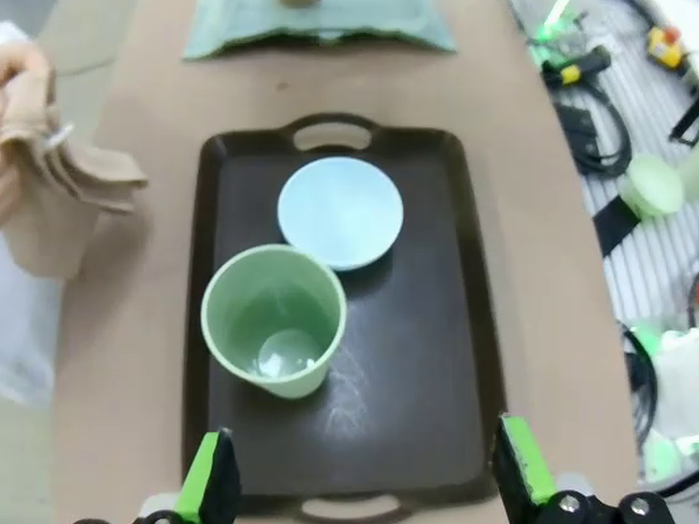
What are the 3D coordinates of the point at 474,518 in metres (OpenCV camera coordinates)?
(0.116, 0.230, 0.379)

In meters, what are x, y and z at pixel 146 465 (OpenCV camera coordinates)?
(-0.183, 0.184, 0.380)

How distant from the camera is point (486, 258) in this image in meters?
0.486

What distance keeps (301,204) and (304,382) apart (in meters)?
0.190

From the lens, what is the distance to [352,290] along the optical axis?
45.8cm

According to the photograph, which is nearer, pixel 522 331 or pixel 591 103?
pixel 522 331

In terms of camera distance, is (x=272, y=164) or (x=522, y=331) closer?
(x=522, y=331)

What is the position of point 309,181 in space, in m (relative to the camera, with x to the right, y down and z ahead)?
(-0.037, -0.075, 0.443)

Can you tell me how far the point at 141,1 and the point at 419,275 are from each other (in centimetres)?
60.7

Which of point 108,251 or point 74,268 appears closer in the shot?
point 74,268

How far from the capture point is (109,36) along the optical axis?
1806 millimetres

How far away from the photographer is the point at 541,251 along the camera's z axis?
1.622 feet

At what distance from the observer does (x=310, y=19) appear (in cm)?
60.9

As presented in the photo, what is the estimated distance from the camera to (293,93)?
560 mm

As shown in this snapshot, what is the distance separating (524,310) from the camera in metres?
0.465

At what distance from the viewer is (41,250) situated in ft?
1.205

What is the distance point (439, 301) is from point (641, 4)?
108.7cm

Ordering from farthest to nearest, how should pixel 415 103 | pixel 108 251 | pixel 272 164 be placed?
pixel 415 103, pixel 272 164, pixel 108 251

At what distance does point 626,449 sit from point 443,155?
0.378 metres

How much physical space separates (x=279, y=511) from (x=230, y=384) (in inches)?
4.85

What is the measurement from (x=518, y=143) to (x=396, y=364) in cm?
31.5

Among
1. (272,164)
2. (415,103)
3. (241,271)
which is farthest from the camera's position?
(415,103)

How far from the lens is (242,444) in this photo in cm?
39.3
